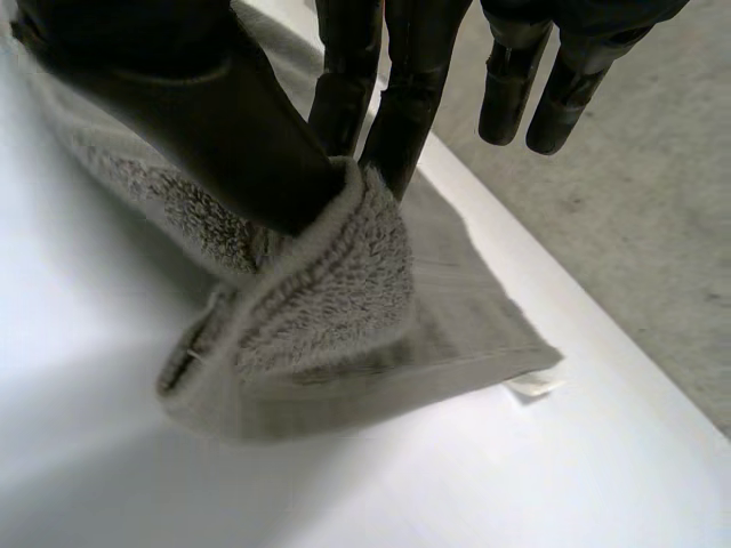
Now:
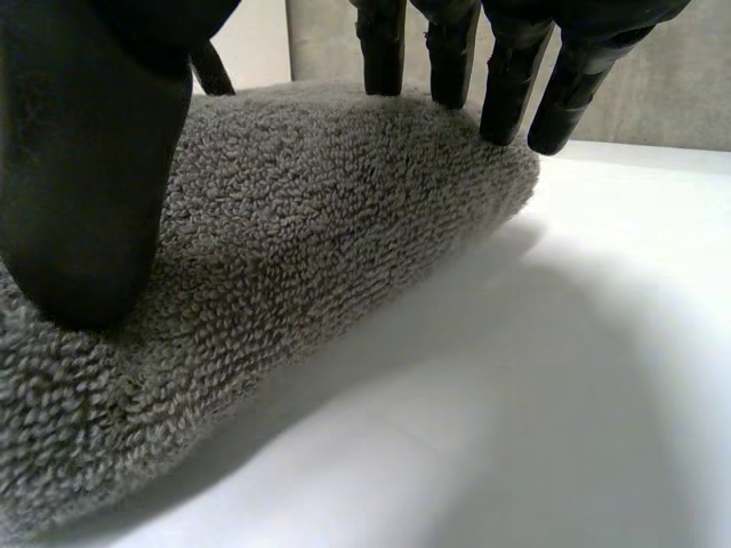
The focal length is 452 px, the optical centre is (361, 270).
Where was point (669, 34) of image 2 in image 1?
[583, 133]
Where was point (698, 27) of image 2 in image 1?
[600, 138]
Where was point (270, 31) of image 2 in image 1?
out of view
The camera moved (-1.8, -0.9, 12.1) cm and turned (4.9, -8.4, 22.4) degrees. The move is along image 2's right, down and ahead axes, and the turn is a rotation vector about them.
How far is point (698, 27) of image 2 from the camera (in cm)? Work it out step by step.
Same point in image 1: (600, 138)
Lens distortion: small
Without the rotation = (600, 138) rotated by (-4.9, 8.4, -22.4) degrees = (614, 71)
Disparity in x = 614 - 698 = -84 px
Pixels from centre = 614 - 361 = 253 px
Depth = (focal length * move right - pixels from centre * move ahead) / disparity = (452 * (-1.8) - 253 * 12.1) / (-84) = (-813.6 - 3061.3) / (-84) = -3874.9 / (-84) = 46.1 cm
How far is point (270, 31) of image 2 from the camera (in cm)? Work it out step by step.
Same point in image 1: out of view, so can't triangulate
Depth ≈ 75.2 cm
